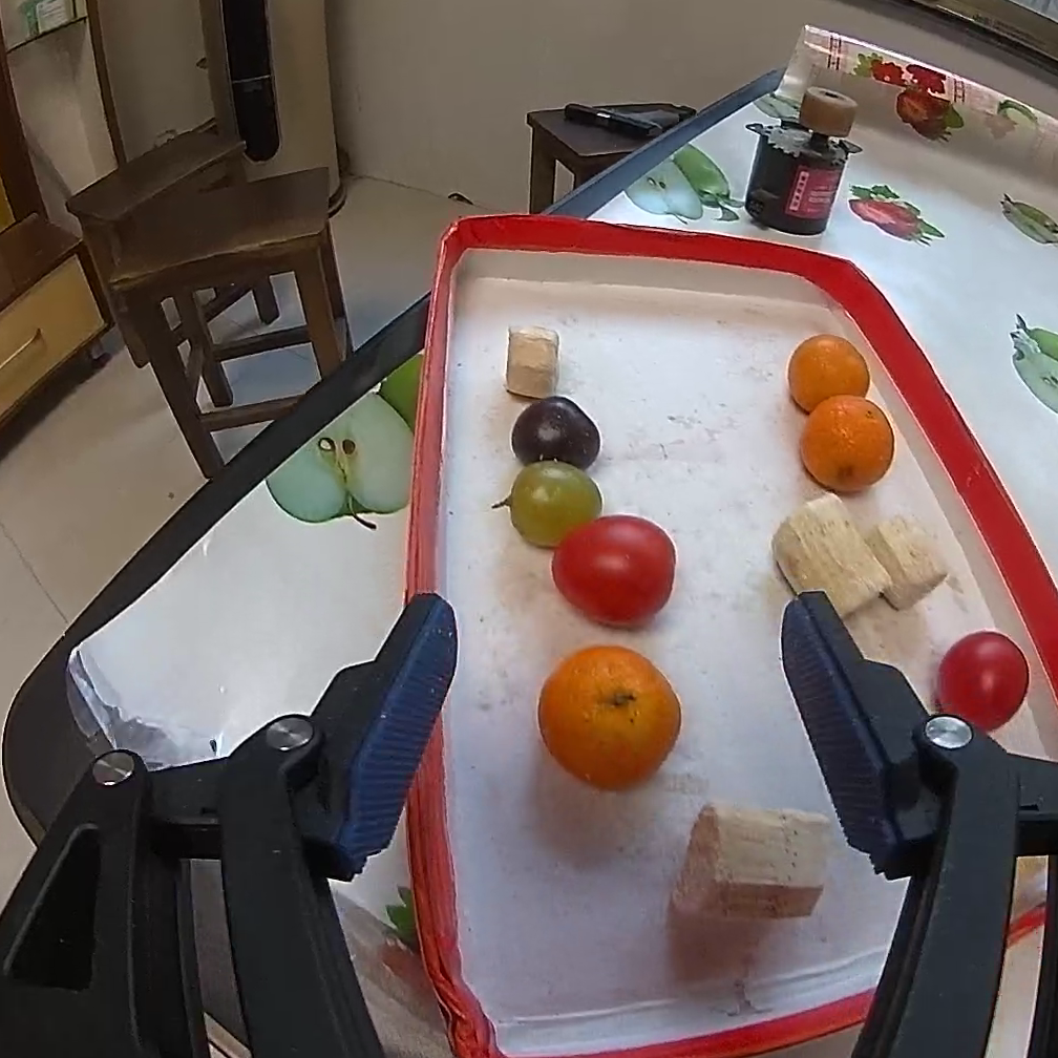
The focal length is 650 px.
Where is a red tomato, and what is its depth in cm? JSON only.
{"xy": [611, 565], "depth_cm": 17.0}
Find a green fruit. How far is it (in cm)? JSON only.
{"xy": [553, 499], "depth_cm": 18.7}
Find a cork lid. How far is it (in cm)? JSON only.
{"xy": [827, 110], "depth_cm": 33.5}
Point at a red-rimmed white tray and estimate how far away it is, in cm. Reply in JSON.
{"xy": [565, 972], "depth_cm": 11.5}
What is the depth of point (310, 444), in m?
0.206
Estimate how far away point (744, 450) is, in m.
0.243
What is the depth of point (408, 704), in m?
0.089
